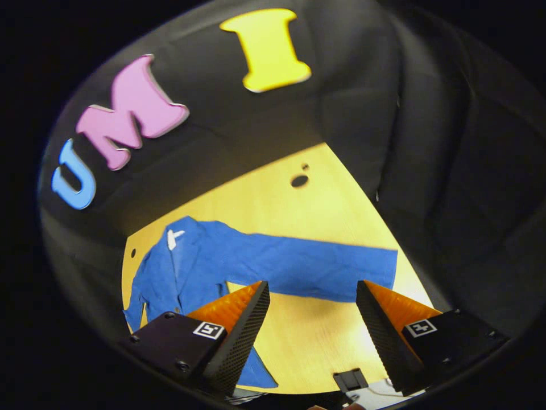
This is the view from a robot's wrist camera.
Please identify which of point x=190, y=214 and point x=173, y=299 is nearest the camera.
Point x=173, y=299, by the look of it.
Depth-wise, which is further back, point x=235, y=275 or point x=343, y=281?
Farther: point x=235, y=275
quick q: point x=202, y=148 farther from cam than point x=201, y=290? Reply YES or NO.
YES
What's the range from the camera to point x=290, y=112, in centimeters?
It's roughly 46.8 centimeters from the lens.
